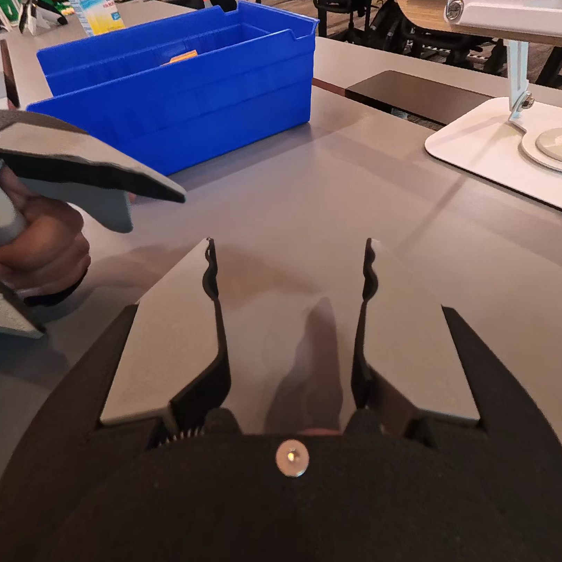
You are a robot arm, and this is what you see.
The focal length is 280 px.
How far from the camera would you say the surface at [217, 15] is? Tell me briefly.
The range from the camera to the surface at [217, 15] is 15.2 in.
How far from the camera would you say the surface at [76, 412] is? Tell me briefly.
The range from the camera to the surface at [76, 412] is 2.5 in.
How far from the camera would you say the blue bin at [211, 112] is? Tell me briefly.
The range from the camera to the blue bin at [211, 112] is 11.4 in.
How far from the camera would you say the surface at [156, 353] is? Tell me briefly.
The range from the camera to the surface at [156, 353] is 3.0 in.
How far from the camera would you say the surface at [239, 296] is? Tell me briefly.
The range from the camera to the surface at [239, 296] is 8.3 in.
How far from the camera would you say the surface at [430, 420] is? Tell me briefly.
The range from the camera to the surface at [430, 420] is 2.4 in.
